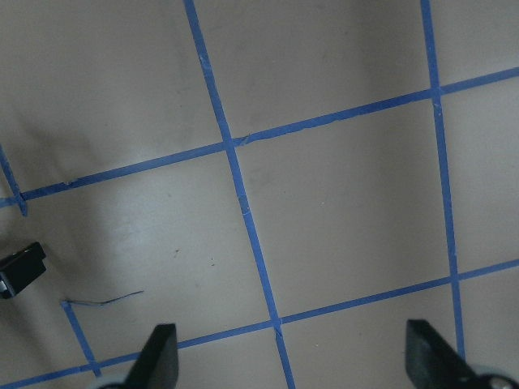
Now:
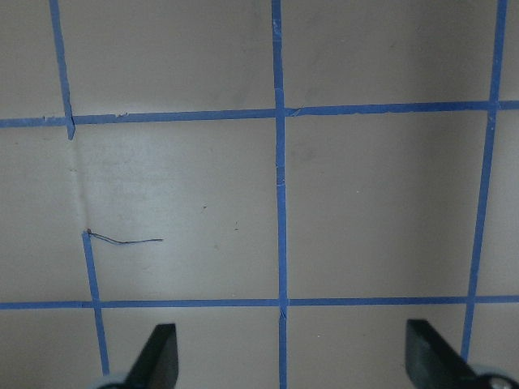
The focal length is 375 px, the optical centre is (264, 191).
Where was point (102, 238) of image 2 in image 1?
[83, 303]
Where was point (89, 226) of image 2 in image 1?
[66, 295]
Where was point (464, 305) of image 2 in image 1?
[449, 285]
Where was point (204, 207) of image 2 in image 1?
[176, 251]
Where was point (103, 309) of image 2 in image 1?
[102, 369]
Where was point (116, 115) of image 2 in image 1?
[65, 183]
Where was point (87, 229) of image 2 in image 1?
[66, 298]
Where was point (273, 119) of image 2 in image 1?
[223, 152]
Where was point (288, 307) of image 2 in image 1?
[281, 325]
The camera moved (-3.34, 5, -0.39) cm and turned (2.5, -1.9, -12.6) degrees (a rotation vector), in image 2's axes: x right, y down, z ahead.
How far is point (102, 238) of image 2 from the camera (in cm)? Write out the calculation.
In image 1: (83, 303)
Lens distortion: small
Without the rotation = (83, 303) rotated by (-2.5, 1.9, 12.6) degrees = (74, 278)
Disparity in y = 278 - 238 = 40 px
Pixels from centre = 278 - 191 = 87 px
Depth = (focal length · move down - pixels from centre · move ahead) / disparity = (375 · 5 - 87 · (-0.39)) / 40 = (1875 - (-33.93)) / 40 = 1908.93 / 40 = 47.7 cm
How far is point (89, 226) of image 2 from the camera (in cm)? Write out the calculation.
In image 1: (66, 295)
Lens distortion: small
Without the rotation = (66, 295) rotated by (-2.5, 1.9, 12.6) degrees = (60, 266)
Disparity in y = 266 - 226 = 40 px
Pixels from centre = 266 - 191 = 75 px
Depth = (focal length · move down - pixels from centre · move ahead) / disparity = (375 · 5 - 75 · (-0.39)) / 40 = (1875 - (-29.25)) / 40 = 1904.25 / 40 = 47.6 cm
